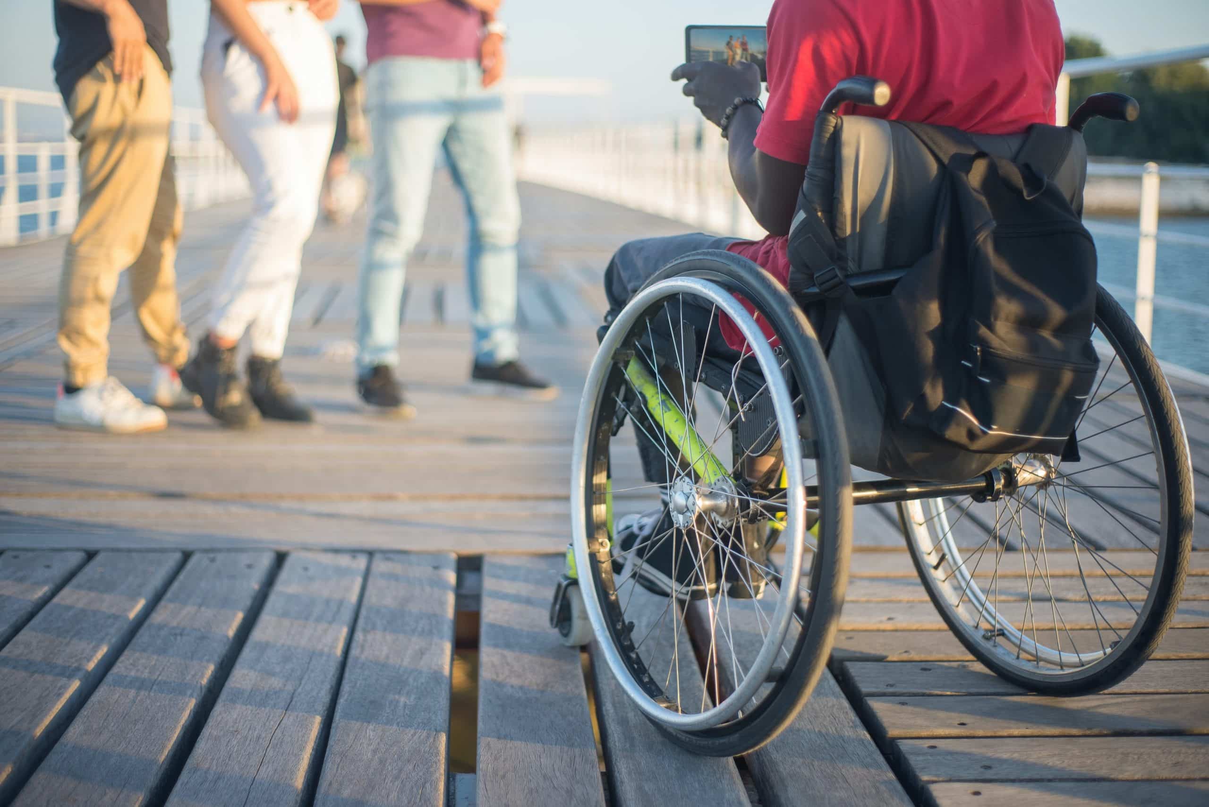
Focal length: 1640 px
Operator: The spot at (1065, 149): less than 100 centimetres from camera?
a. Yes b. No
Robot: b. No
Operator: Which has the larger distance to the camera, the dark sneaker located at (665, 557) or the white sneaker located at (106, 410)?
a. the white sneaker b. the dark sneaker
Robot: a. the white sneaker
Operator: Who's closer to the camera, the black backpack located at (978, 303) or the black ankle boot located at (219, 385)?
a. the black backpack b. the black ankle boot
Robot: a. the black backpack
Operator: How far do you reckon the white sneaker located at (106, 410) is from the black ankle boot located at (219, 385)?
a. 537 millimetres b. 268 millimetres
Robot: b. 268 millimetres
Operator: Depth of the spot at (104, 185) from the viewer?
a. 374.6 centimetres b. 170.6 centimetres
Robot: a. 374.6 centimetres
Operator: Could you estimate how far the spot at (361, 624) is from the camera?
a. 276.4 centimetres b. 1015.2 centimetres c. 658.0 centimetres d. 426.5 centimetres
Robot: a. 276.4 centimetres
